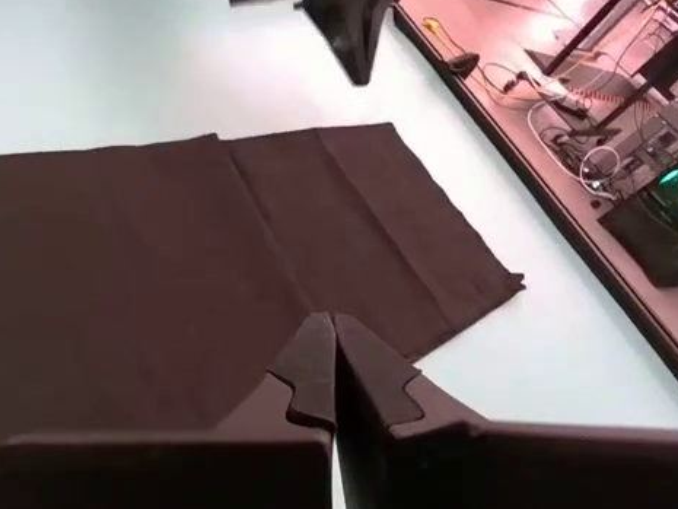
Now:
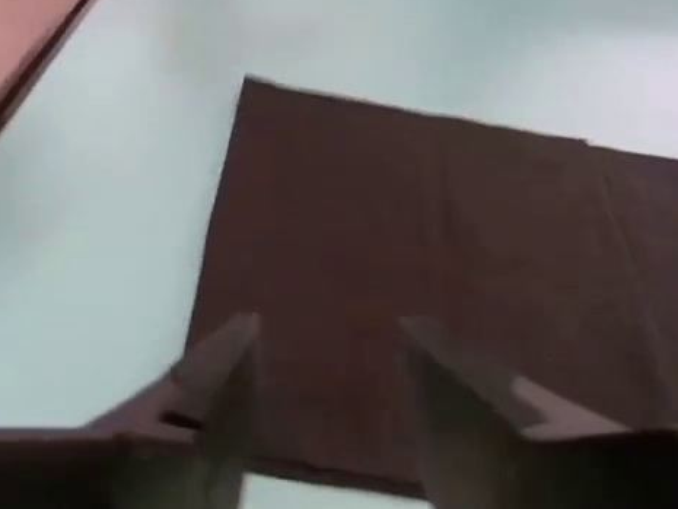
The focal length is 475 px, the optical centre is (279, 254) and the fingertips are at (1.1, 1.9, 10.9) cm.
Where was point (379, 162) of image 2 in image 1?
[48, 212]
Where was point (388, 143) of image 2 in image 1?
[51, 190]
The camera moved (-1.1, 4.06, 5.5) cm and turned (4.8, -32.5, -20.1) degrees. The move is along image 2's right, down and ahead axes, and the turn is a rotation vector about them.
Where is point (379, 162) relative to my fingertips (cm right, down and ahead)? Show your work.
Same point in image 1: (48, 212)
Lens distortion: small
Without the rotation = (48, 212) rotated by (-4.8, 32.5, 20.1) degrees = (348, 230)
Shift in y = 230 - 162 = 68 px
Pixels from centre = 230 - 254 = -24 px
Depth = (focal length * move down - pixels from centre * move ahead) / shift = (475 * 4.06 - (-24) * 5.5) / 68 = (1928.5 - (-132)) / 68 = 2060.5 / 68 = 30.3 cm
Right of the camera = (x - centre x) * depth / focal length = (379 - 279) * 30.3 / 475 = 6.4 cm
Down from the camera = (y - centre y) * depth / focal length = (162 - 254) * 30.3 / 475 = -5.9 cm
Offset = (right, down, depth) - fingertips = (6.4, -5.9, 30.3) - (1.1, 1.9, 10.9) = (5.3, -7.8, 19.4) cm
Would the fingertips close on that exact spot? no
